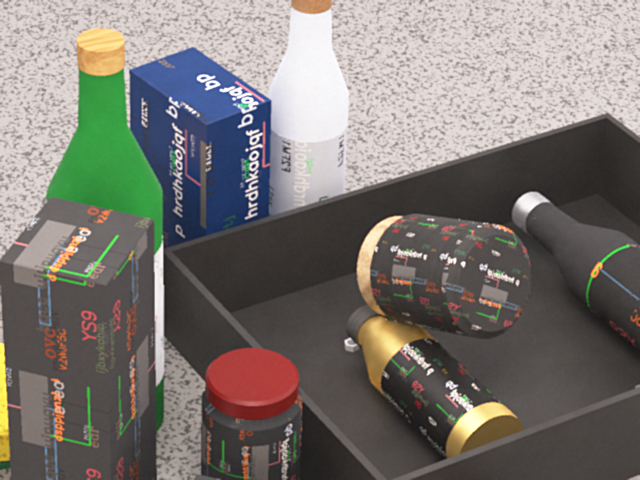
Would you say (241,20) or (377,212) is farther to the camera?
(241,20)

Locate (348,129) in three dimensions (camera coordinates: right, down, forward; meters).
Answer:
(0.024, -0.093, 1.958)

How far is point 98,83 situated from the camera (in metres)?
1.465

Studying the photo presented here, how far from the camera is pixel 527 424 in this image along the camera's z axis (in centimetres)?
163.5

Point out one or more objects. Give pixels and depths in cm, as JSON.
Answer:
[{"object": "bottle", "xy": [307, 114], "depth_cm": 170.9}, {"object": "jar", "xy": [251, 417], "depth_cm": 147.5}]

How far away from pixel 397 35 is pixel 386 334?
20.60 inches

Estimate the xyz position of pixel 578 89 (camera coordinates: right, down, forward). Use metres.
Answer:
(0.224, -0.131, 2.025)

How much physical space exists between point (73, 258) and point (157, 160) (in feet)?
1.039

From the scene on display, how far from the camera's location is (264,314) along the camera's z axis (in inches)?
68.22

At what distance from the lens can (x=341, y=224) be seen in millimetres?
1747

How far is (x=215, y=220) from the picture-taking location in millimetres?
1699

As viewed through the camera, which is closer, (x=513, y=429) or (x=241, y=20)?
(x=513, y=429)

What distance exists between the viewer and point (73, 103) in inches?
77.90

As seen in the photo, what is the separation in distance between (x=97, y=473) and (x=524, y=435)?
0.906 feet

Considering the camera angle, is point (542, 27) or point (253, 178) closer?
point (253, 178)

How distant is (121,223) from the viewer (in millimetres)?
1444

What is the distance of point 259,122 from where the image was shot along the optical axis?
168.0 cm

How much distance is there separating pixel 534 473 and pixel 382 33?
66.0 centimetres
